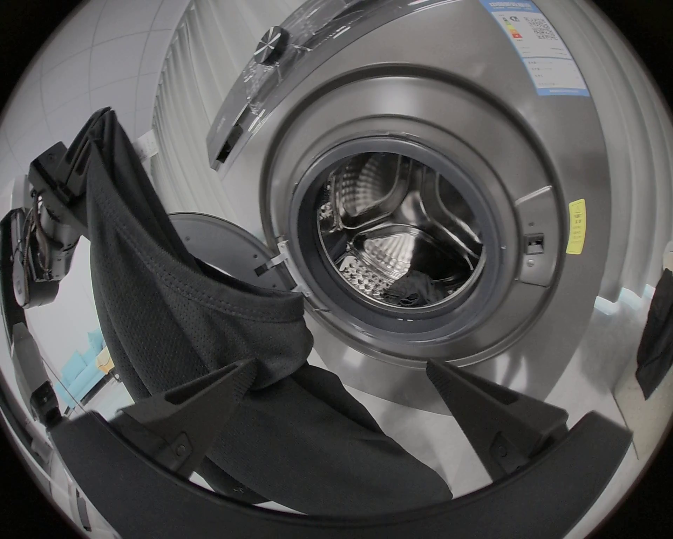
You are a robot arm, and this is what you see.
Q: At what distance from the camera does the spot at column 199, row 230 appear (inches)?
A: 10.7 in
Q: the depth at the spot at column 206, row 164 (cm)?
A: 104.5 cm
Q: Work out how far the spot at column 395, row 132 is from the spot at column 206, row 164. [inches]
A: 58.9 in
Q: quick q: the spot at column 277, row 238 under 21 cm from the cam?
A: no
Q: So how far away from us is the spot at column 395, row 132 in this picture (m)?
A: 0.152 m
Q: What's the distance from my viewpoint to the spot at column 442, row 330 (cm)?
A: 24.5 cm
